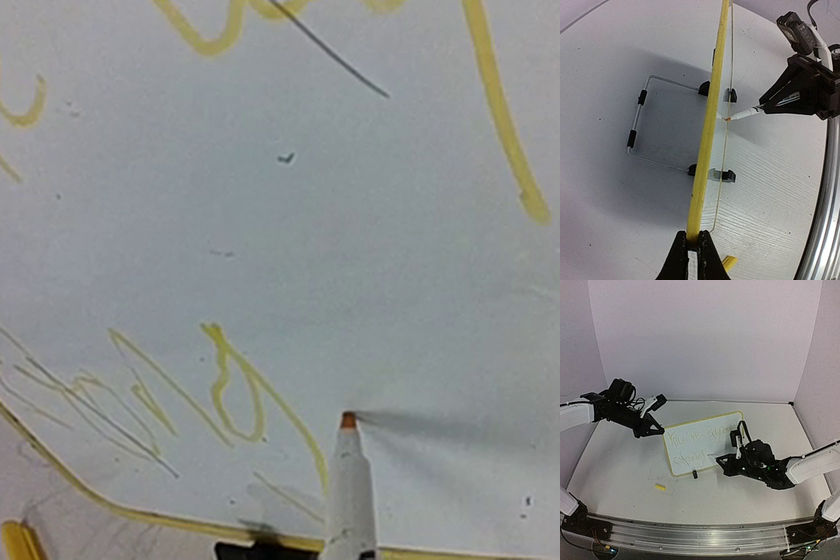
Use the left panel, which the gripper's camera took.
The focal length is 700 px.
In this image, is the point at <247, 501> over 10 inches away from the camera? (yes/no) No
Tell me the distance between the point at <110, 379> and the point at <326, 322>. Use a full sentence. The segment joining the point at <110, 379> and the point at <326, 322> has a length of 3.0 inches.
How far away does the point at <457, 290> sit from the point where this was shot? Use a full sentence. The distance between the lens and the point at <457, 290> is 4.3 inches.
How much farther into the scene does the point at <19, 345> lie than the point at <326, 322>? Use a full sentence. The additional distance from the camera to the point at <19, 345>, beyond the point at <326, 322>, is 2.4 inches.
Depth to the point at <213, 268>, please. Use a full sentence. In camera coordinates, the point at <213, 268> has a depth of 5.1 inches.
Work out how far the point at <84, 462> is from the camera's viewpoint. Use a full sentence. The range from the camera to the point at <84, 462> is 9.1 inches.
